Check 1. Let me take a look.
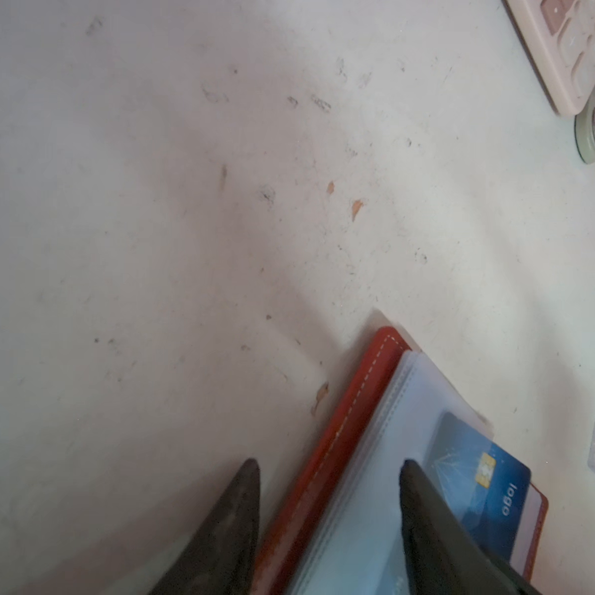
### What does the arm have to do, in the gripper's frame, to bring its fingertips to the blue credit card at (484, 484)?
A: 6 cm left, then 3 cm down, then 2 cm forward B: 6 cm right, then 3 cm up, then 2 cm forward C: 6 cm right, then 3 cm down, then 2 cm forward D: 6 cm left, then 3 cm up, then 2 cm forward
C

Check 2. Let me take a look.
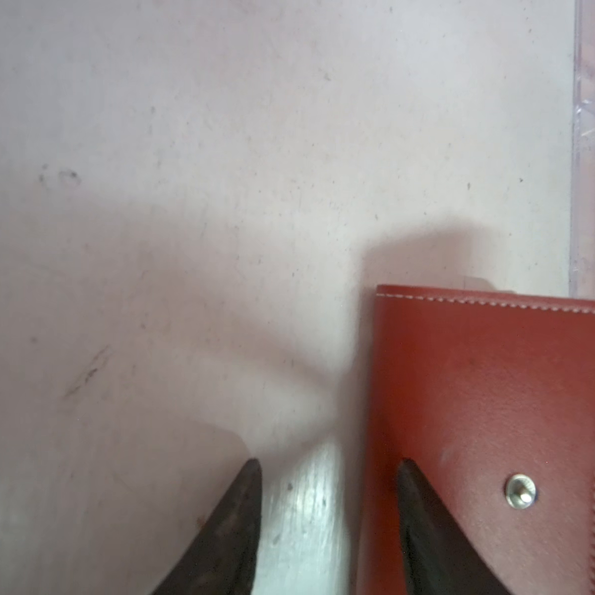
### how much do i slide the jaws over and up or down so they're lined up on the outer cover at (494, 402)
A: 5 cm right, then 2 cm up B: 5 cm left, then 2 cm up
A

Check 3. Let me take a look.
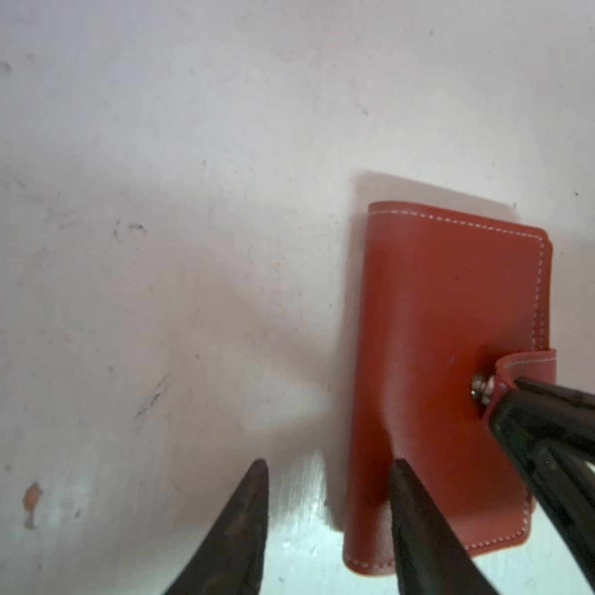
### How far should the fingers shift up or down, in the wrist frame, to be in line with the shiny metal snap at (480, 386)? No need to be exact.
1 cm up

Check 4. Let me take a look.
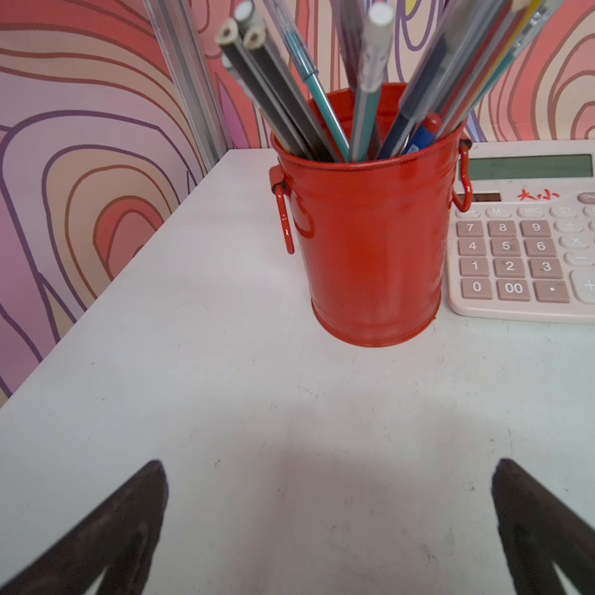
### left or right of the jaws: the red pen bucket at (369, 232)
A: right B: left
A

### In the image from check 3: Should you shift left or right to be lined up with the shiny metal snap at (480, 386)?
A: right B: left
A

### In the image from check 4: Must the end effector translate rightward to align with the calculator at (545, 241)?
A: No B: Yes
B

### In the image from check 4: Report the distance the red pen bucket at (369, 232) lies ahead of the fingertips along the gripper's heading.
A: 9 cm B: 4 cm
A

